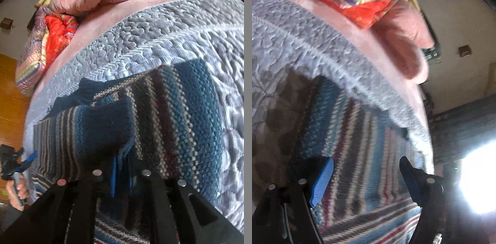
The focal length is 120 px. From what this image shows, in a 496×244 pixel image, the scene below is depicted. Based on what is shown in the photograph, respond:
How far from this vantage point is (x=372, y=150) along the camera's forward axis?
0.641ft

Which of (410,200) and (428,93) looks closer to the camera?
(410,200)

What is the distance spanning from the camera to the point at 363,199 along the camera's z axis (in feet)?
0.477

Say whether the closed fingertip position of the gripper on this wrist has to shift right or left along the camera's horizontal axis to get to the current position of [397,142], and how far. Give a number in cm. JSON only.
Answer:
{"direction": "right", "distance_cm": 6.8}

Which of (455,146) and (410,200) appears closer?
(410,200)

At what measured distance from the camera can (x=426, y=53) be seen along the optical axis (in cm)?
134.5

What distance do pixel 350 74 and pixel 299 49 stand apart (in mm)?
123

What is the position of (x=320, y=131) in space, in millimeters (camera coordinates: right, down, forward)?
(-60, 10, 119)

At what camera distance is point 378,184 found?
186 mm

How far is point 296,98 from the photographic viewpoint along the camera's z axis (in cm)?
12.1

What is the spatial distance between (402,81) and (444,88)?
1.947m

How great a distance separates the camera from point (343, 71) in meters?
0.211

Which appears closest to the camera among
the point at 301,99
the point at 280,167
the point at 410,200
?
the point at 280,167

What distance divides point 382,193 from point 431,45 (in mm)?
1113

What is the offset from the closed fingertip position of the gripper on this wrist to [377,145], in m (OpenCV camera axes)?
(0.016, 0.002, 0.082)

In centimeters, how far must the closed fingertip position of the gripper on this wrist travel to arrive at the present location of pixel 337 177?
4.5

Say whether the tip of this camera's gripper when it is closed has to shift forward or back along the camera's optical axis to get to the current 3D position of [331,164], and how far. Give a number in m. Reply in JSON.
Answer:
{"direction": "back", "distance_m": 0.024}

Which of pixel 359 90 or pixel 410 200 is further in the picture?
pixel 410 200

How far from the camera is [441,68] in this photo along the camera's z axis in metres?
1.598

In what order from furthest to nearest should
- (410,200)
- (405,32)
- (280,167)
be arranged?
(405,32) → (410,200) → (280,167)

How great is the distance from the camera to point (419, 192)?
69 mm

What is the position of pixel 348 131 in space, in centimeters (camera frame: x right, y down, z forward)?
(-3.6, 1.3, 15.8)

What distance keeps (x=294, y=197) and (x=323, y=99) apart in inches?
4.44

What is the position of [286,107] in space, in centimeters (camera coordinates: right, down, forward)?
(-10.4, -1.8, 10.7)

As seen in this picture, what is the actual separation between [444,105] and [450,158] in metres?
1.250

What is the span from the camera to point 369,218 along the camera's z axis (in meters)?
0.142

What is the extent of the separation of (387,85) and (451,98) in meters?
2.544
